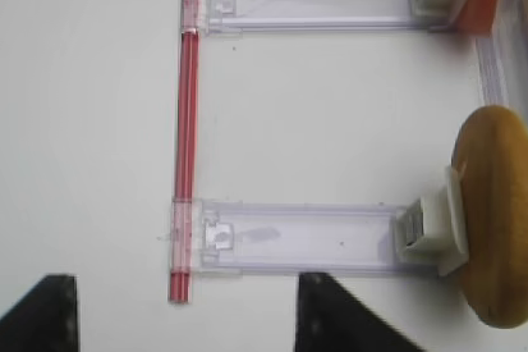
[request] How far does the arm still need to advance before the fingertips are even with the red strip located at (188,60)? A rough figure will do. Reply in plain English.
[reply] The approach depth from the fingertips to the red strip located at (188,60) is about 26 cm.
